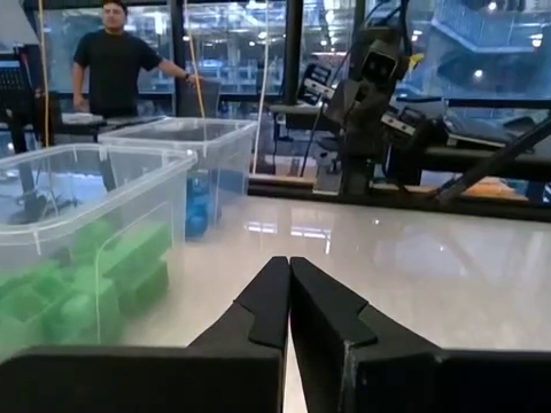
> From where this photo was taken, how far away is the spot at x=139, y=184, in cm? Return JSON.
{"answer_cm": 30.1}
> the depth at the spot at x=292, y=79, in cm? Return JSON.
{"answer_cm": 110.7}
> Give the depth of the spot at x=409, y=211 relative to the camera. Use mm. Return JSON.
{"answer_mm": 687}
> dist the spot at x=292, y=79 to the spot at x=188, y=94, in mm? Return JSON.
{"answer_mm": 1857}
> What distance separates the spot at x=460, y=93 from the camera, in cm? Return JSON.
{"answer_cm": 320.8}
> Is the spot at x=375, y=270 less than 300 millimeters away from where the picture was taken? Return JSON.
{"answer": false}
